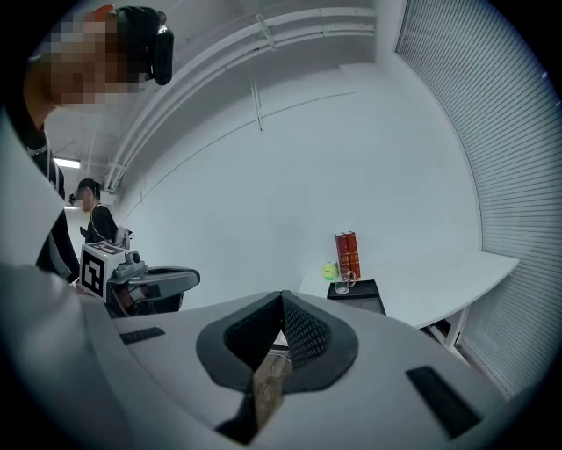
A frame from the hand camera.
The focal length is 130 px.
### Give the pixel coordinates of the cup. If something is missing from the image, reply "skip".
(342, 282)

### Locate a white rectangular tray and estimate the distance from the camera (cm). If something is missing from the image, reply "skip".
skip

